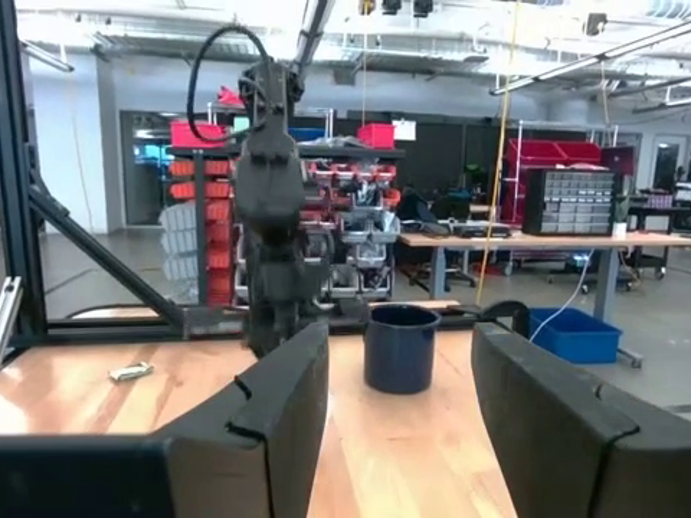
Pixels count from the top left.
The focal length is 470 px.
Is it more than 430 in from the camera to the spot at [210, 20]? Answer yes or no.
No
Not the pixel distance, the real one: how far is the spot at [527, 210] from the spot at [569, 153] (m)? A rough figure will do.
My estimate is 1.22 m.
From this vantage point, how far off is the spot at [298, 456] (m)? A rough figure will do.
I'd say 0.08 m.
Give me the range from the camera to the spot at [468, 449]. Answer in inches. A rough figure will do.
It's about 18 in away.
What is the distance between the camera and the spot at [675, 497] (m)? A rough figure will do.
Depth: 0.05 m.
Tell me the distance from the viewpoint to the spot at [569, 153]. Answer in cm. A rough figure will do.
Around 349 cm.
